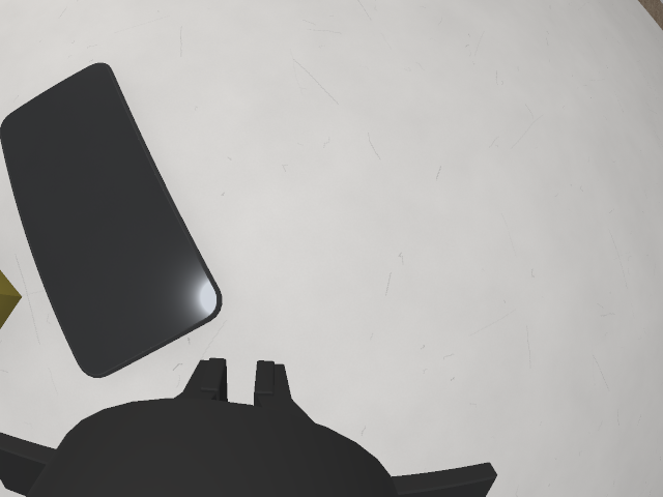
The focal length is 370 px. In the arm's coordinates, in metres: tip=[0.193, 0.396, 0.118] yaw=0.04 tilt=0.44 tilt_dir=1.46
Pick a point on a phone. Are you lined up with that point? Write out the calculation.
Phone: at (104, 225)
Going straight down, the gripper lands at: (242, 370)
Offset right in the image ≈ -0.066 m
Offset up in the image ≈ 0.061 m
Image right, in the arm's axes = (cos(yaw), sin(yaw)) = (cos(0.04), sin(0.04)) = (0.999, 0.040)
Image up, in the arm's axes = (-sin(yaw), cos(yaw)) = (-0.040, 0.999)
Move = offset right × image right + offset up × image up = -0.066 × (0.999, 0.040) + 0.061 × (-0.040, 0.999) = (-0.068, 0.058) m
New position = tip + move = (0.193, 0.396) + (-0.068, 0.058) = (0.125, 0.454) m
Length of the move = √((-0.068)² + 0.058²) = 0.089 m
Lined up (within 0.02 m)? 0.089 ≥ 0.02, so no
